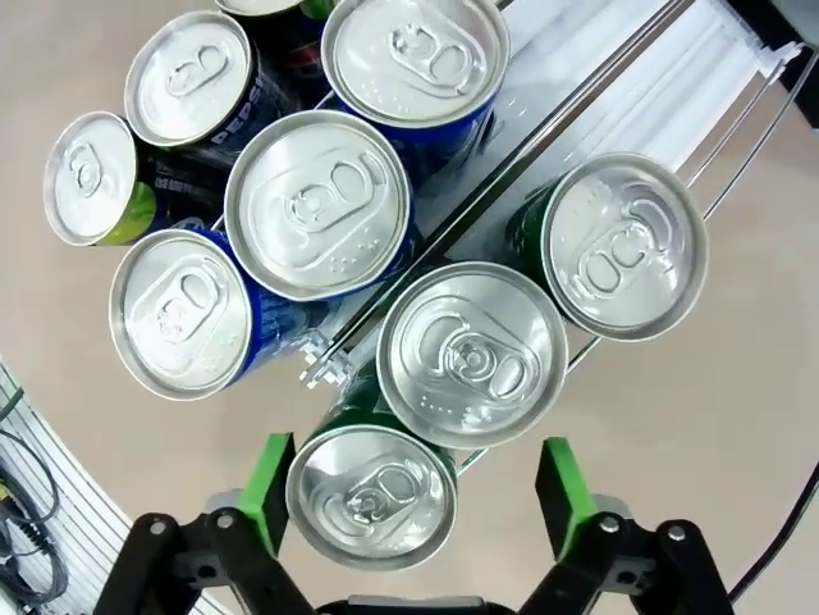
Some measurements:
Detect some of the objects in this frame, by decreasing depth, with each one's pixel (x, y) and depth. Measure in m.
black soda can: [288, 33], 0.143 m
green soda can: [103, 185], 0.137 m
black soda can: [200, 87], 0.131 m
green soda can: [367, 493], 0.130 m
blue soda can: [186, 320], 0.126 m
blue soda can: [318, 205], 0.119 m
green soda can: [620, 244], 0.117 m
blue soda can: [429, 74], 0.113 m

